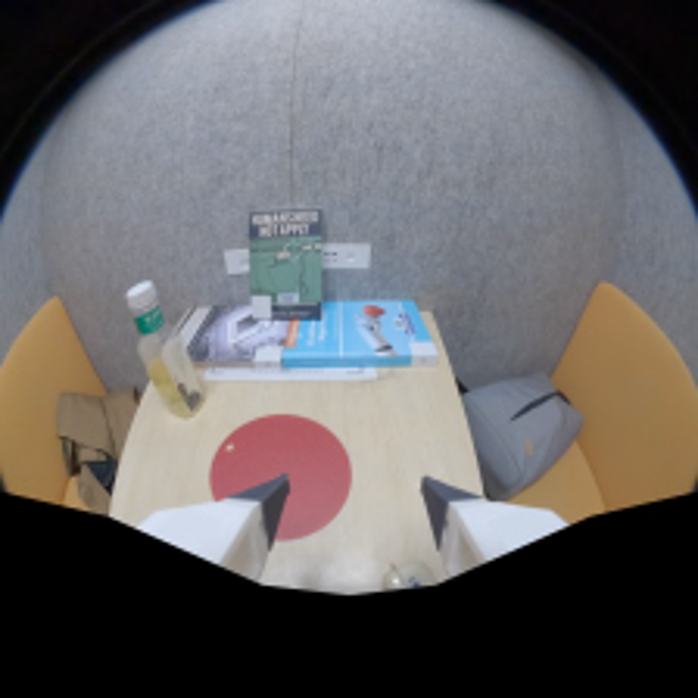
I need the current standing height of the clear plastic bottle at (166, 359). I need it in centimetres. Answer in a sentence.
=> Its top is 19.9 cm up.
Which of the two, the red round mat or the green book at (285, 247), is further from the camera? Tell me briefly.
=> The green book, by depth.
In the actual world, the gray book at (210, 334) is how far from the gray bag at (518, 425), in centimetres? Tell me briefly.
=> Best guess: 66.0 cm.
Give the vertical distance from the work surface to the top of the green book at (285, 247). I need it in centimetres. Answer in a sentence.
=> Its top is 21.2 cm up.
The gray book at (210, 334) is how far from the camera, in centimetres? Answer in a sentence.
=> The gray book at (210, 334) sits about 47.9 cm away.
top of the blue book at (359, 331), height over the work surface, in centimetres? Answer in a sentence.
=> It reaches 2.7 cm.
